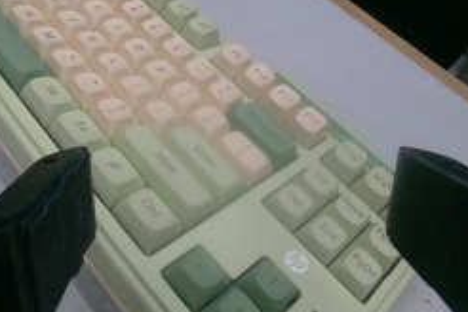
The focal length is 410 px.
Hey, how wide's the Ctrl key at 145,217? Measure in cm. ~2.2cm
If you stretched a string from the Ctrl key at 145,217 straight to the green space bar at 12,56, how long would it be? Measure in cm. ~10.0cm
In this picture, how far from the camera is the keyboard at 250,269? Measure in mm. ~158mm
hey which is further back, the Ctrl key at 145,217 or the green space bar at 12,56 The green space bar
